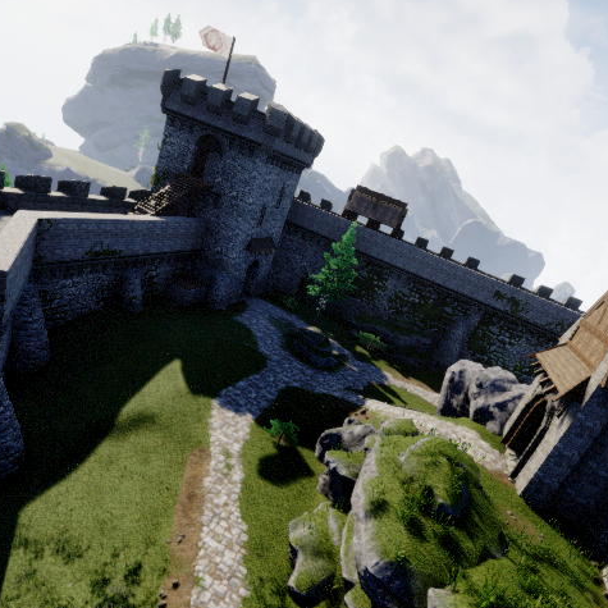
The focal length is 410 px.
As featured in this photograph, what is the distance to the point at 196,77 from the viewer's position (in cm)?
3446

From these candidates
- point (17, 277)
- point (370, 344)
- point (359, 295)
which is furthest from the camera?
point (359, 295)

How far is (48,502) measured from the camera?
15.9 meters

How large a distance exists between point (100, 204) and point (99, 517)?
73.1 ft

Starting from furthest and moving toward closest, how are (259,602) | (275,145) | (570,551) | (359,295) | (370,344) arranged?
(359,295)
(370,344)
(275,145)
(570,551)
(259,602)

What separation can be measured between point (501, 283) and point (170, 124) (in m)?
34.7

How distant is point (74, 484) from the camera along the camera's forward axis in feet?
56.1

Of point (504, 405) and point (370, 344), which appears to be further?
point (370, 344)

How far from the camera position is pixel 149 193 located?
34427 millimetres

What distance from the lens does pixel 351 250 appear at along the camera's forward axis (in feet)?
128

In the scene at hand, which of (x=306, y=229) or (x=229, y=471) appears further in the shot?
(x=306, y=229)

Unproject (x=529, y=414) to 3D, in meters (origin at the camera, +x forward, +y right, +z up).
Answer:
(20.99, 11.54, -5.68)

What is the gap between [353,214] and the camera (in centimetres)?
5021

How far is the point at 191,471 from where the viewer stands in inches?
719

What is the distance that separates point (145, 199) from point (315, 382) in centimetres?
2067

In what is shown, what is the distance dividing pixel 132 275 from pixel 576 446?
91.8 feet

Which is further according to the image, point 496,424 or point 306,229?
point 306,229

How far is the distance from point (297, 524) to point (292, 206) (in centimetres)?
3770

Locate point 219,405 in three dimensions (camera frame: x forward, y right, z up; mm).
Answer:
(22936, -4834, -5800)

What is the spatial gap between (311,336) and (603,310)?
2010cm

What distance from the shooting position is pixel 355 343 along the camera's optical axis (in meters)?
40.4

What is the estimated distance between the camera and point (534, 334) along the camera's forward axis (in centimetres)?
4244

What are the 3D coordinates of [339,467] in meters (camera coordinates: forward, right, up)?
(17.57, 1.56, -7.20)
